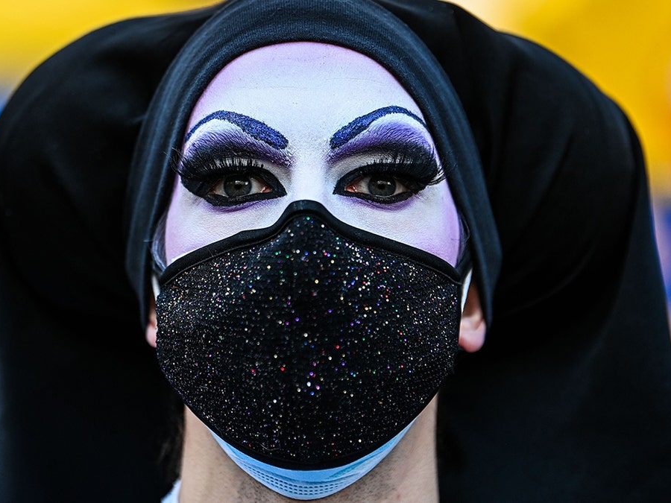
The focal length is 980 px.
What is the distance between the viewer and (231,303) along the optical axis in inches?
82.7

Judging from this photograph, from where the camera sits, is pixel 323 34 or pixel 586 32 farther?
pixel 586 32

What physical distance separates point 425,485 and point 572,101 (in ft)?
3.67

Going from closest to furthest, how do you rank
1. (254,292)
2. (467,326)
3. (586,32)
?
(254,292) → (467,326) → (586,32)

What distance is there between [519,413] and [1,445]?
142 centimetres

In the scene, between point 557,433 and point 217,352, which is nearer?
point 217,352

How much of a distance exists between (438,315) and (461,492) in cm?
75

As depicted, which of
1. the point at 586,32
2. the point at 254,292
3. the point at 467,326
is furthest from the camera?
the point at 586,32

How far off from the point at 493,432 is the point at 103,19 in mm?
3454

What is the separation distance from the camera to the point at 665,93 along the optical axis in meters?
5.67

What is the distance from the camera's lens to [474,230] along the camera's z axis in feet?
8.05

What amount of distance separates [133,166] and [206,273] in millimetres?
584

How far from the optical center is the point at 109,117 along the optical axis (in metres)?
2.65

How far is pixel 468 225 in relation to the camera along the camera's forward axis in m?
2.45

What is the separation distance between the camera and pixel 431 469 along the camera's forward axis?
244 centimetres

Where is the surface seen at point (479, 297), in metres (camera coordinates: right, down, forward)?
(0.37, 0.12, 2.54)

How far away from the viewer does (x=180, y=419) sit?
2.84 m

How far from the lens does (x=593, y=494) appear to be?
2.62 m

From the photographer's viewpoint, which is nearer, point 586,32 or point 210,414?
point 210,414

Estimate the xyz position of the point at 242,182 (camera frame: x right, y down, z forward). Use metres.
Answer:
(-0.22, -0.16, 2.28)

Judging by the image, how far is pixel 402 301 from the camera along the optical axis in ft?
7.08

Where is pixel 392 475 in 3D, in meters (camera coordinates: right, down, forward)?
(0.13, 0.53, 2.32)

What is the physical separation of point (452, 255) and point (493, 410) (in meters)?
0.65
